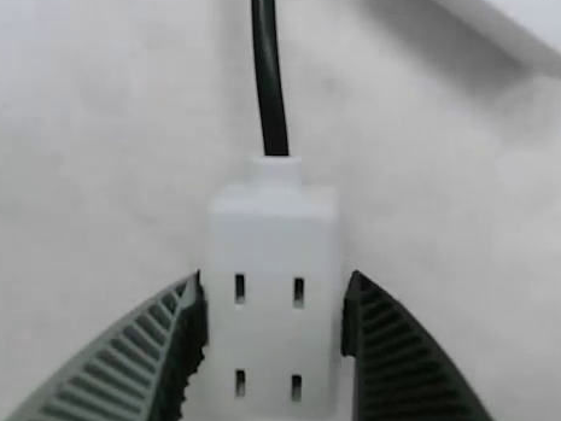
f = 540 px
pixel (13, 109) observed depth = 129 mm
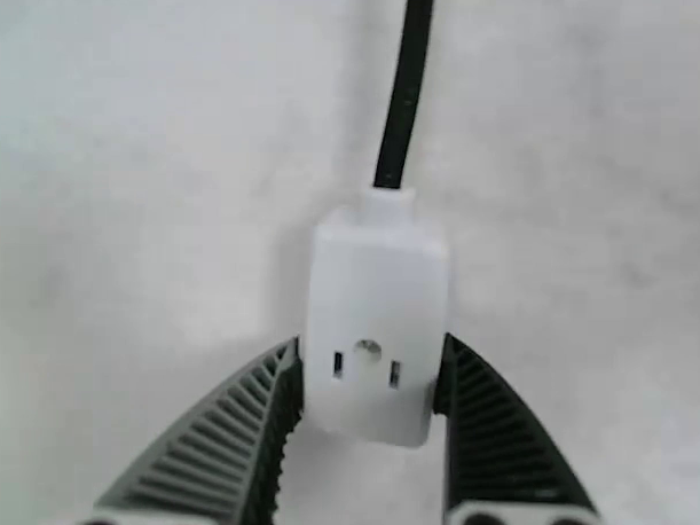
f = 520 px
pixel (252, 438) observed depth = 93 mm
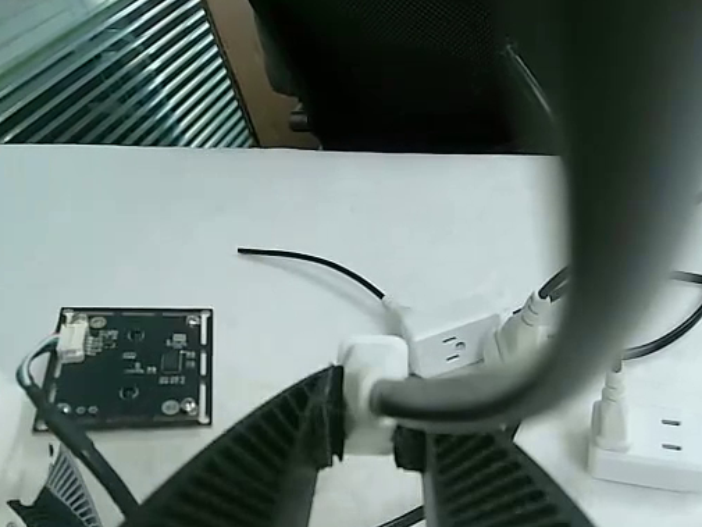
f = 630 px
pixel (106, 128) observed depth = 925 mm
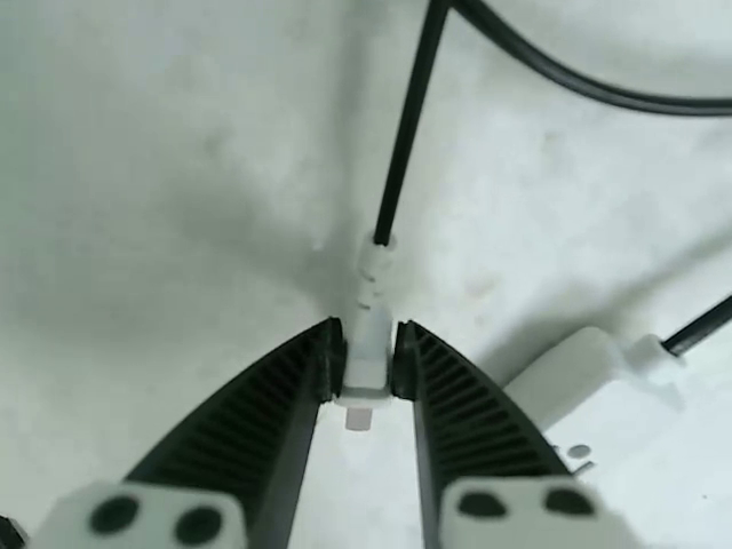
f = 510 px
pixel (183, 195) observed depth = 111 mm
